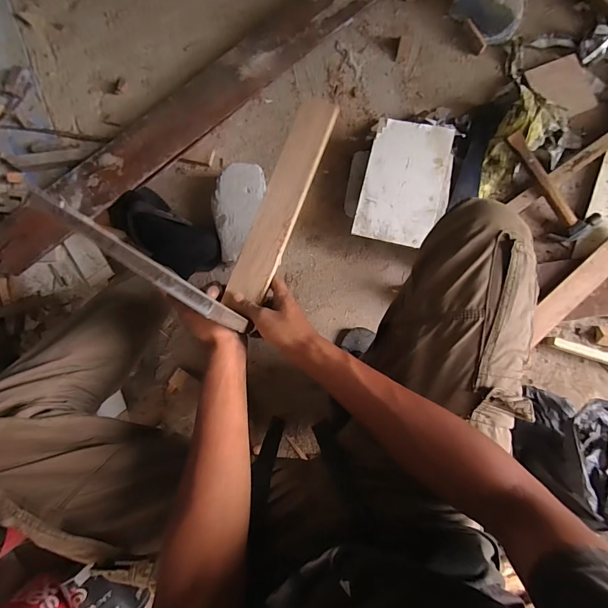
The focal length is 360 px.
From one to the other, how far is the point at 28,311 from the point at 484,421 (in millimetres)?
892

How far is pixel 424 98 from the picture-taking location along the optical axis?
2.644ft

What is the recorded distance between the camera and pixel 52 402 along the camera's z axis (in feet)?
1.601

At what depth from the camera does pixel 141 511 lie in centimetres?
41.3

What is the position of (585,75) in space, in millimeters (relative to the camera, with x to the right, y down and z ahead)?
(598, -484, 773)

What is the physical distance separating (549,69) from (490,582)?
0.946 meters

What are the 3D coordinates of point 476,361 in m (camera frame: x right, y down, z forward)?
(0.191, 0.064, 0.405)

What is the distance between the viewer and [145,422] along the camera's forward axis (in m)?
0.753

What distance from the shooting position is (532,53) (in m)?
0.794

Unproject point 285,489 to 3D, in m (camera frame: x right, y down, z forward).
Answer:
(-0.021, 0.215, 0.420)

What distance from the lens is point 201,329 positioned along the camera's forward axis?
1.458 feet

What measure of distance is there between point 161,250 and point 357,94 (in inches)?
21.74

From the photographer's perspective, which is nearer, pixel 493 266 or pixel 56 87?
pixel 493 266

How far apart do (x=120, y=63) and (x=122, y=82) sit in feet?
0.178

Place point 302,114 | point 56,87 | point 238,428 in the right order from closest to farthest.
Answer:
point 238,428 → point 302,114 → point 56,87

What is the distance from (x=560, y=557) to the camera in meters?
0.253

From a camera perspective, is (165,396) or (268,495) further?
(165,396)

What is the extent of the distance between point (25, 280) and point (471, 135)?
991 mm

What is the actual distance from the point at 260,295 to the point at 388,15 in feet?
2.540

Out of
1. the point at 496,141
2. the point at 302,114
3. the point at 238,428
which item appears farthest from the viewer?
the point at 496,141

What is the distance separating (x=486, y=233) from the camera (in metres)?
0.427

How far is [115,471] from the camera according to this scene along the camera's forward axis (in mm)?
421

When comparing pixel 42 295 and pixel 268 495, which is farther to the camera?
pixel 42 295
